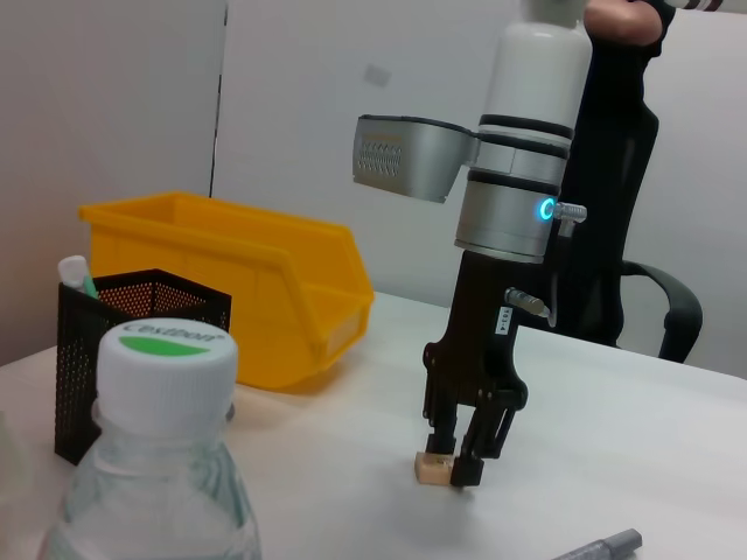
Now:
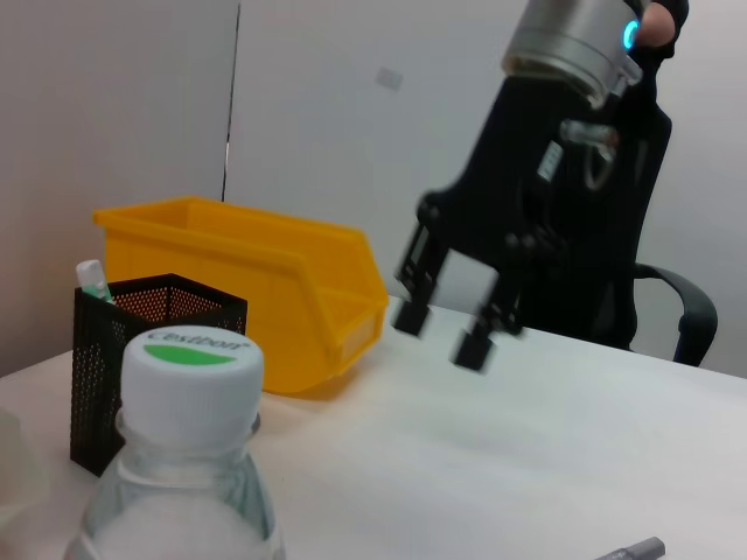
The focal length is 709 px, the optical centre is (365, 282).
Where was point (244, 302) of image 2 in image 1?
[228, 297]
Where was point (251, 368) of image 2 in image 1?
[224, 359]
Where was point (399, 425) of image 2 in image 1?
[383, 419]
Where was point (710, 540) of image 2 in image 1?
[687, 532]
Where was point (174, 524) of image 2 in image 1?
[149, 511]
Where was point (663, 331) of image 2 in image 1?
[649, 327]
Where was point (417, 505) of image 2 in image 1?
[399, 498]
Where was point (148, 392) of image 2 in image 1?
[123, 382]
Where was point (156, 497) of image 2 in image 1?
[132, 485]
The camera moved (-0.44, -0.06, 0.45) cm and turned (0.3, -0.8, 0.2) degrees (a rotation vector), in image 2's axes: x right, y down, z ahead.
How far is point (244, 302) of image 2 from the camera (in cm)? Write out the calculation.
Same point in image 1: (228, 297)
Lens distortion: small
With the camera's turn undone = (228, 297) rotated by (-0.3, 0.8, -0.2) degrees = (238, 301)
Shift in x = 238 - 244 = -6 px, too small to triangulate
Estimated depth ≈ 42.4 cm
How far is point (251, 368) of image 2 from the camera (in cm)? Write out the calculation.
Same point in image 1: (224, 359)
Lens distortion: small
With the camera's turn undone = (224, 359) rotated by (-0.3, 0.8, -0.2) degrees = (234, 363)
Shift in x = 234 - 251 = -17 px
Pixels from centre = 234 - 365 = -131 px
Depth = (focal length * move right - pixels from centre * move ahead) / shift = (709 * (-0.44) - (-131) * 0.45) / (-17) = (-311.96 - (-58.95)) / (-17) = -253.01 / (-17) = 14.9 cm
